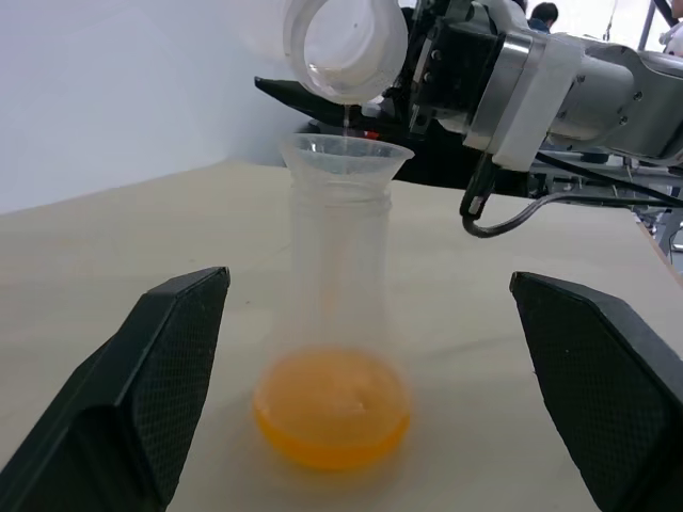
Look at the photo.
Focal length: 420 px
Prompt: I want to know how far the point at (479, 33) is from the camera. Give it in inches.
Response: 6.9 inches

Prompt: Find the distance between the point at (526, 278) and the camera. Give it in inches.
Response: 3.8 inches

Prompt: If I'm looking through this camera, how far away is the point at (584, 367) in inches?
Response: 2.9 inches

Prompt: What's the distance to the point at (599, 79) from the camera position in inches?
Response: 7.6 inches

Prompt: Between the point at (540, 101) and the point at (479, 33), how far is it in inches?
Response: 1.5 inches

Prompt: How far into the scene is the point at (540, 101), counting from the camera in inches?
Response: 7.0 inches

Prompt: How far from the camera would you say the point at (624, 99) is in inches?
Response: 8.0 inches

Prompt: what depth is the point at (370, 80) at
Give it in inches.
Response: 7.8 inches

